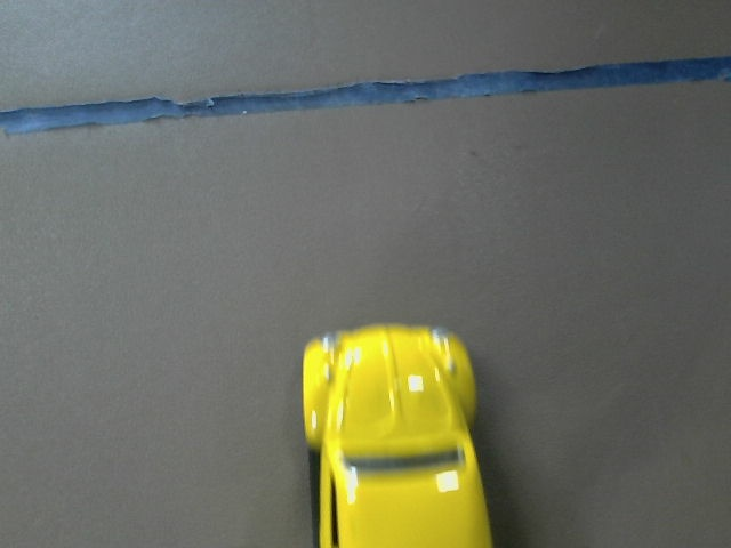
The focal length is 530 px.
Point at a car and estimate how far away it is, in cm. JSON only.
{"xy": [390, 399], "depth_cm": 13.5}
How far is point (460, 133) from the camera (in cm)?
19.3
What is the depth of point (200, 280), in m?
0.17
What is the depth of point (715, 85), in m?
0.21
